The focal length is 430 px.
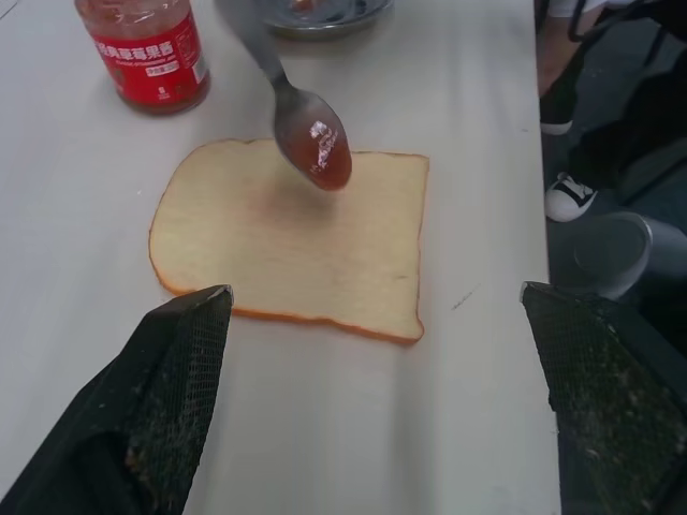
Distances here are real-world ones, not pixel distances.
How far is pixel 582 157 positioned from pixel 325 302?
3.313 ft

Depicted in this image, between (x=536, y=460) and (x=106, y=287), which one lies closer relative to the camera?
(x=536, y=460)

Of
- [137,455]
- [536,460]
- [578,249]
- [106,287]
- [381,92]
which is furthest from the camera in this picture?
[578,249]

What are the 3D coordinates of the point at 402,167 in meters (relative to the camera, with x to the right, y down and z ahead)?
(0.034, -0.055, 0.249)

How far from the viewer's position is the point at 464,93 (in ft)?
0.969

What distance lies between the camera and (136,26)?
8.67 inches

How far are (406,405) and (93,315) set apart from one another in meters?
0.165

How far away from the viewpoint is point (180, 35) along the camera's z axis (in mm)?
236

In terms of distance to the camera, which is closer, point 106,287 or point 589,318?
point 589,318

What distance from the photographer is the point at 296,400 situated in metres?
0.198

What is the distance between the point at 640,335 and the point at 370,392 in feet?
0.477

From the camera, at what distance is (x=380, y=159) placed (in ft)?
0.826

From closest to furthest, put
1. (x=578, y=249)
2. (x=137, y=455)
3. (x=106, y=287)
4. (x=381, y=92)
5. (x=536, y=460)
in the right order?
(x=137, y=455) < (x=536, y=460) < (x=106, y=287) < (x=381, y=92) < (x=578, y=249)

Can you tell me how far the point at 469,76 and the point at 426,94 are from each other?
0.128 feet

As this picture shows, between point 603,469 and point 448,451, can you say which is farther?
point 448,451

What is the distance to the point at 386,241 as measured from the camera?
0.224m

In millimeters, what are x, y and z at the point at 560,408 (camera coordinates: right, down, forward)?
(43, 30, 84)

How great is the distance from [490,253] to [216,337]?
0.181 meters

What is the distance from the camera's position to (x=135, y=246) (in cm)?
23.8

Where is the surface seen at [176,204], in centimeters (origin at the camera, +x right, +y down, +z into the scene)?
(-9.4, -3.2, 23.5)

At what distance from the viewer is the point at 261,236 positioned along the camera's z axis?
0.222 meters

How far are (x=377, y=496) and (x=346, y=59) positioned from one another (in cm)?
28.0

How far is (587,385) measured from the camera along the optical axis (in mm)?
75
